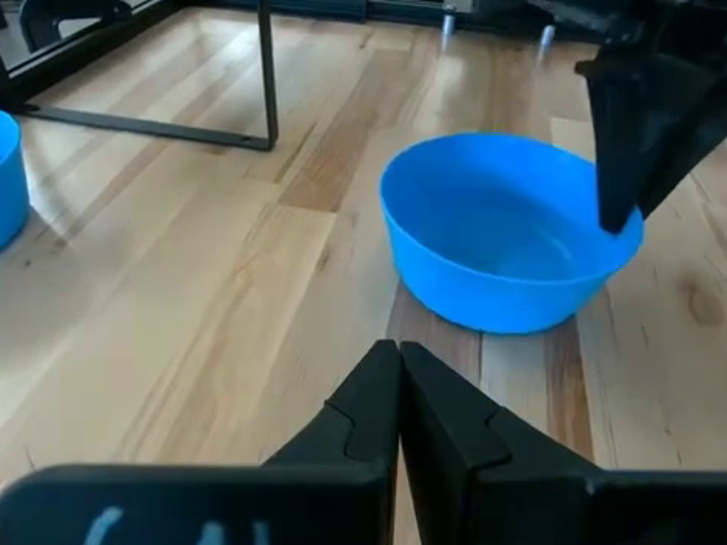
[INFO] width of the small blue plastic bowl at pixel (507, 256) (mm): 112
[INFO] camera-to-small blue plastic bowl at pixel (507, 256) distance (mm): 266
